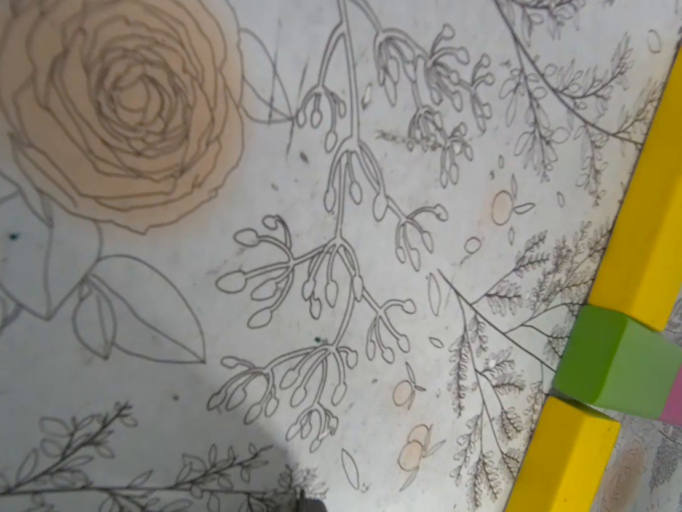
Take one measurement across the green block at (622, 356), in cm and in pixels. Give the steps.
True size: about 2.9 cm
Opposite edges: (604, 408), (635, 321)
Size in pixels = sqrt((635 - 604)^2 + (408 - 321)^2) = 92 px
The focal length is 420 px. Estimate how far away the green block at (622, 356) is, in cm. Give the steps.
Distance = focal length * true size / size in pixels = 420 * 2.9 / 92 = 13.2 cm
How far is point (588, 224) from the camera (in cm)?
13.6
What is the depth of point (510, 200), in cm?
11.3
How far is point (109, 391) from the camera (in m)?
0.072
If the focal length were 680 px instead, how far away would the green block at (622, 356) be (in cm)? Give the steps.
Distance = focal length * true size / size in pixels = 680 * 2.9 / 92 = 21.4 cm
